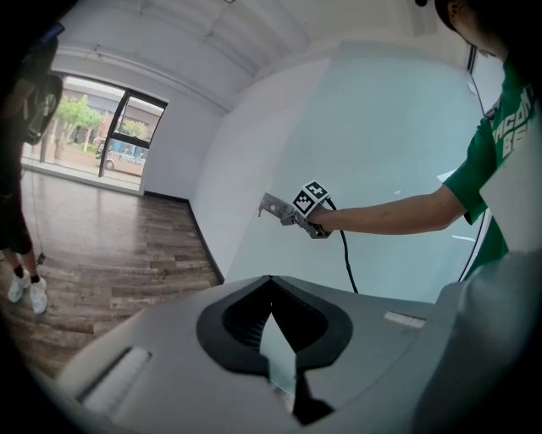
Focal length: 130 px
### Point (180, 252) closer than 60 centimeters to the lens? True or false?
false

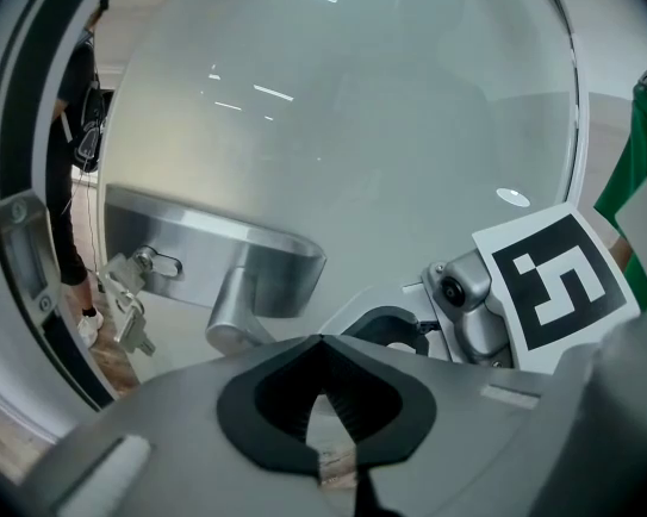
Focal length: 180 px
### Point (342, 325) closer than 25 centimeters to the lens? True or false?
true

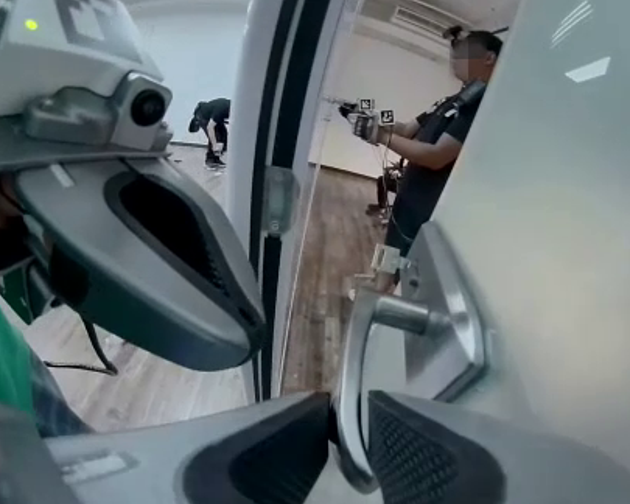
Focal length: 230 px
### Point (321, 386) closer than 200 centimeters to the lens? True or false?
true

